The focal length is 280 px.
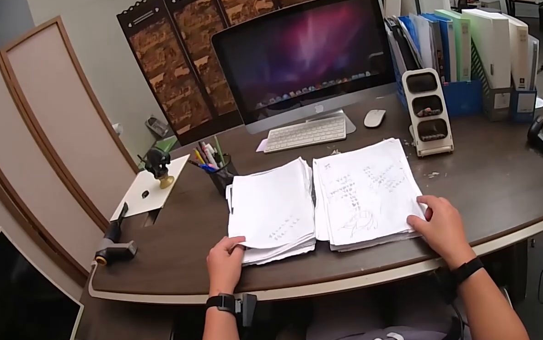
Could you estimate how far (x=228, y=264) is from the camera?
56.0 centimetres

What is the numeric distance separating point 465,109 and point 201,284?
0.92 meters

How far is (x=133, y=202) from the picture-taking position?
1.05 m

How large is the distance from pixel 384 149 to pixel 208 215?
0.55 metres

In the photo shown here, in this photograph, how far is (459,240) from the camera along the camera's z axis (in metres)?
0.40

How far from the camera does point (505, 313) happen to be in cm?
27.1

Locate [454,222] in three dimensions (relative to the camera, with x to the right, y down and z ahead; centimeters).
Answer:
(32.5, 9.1, 42.4)

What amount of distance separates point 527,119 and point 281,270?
34.01 inches

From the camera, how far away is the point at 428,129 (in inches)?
28.17

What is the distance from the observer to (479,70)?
67.1 cm

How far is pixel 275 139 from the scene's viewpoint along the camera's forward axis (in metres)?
0.99

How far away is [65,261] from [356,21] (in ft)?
5.00

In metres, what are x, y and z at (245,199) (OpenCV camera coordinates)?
(-0.071, 0.078, 0.753)

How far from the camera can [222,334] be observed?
435 mm

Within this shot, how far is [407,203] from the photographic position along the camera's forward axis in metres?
0.55

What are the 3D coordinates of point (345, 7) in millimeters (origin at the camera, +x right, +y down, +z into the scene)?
(209, -504, 745)
